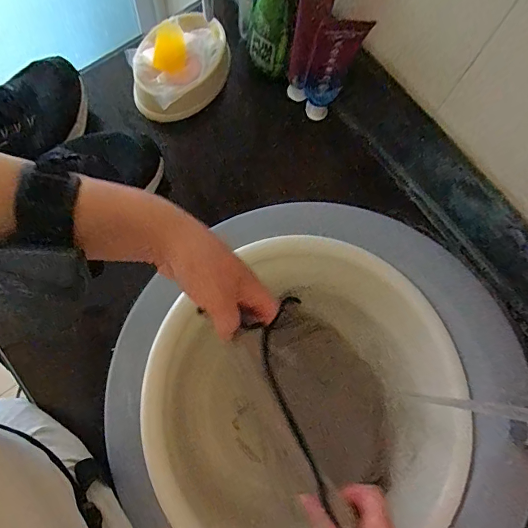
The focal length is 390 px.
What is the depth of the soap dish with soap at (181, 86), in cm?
51.4
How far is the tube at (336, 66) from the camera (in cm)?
46.3
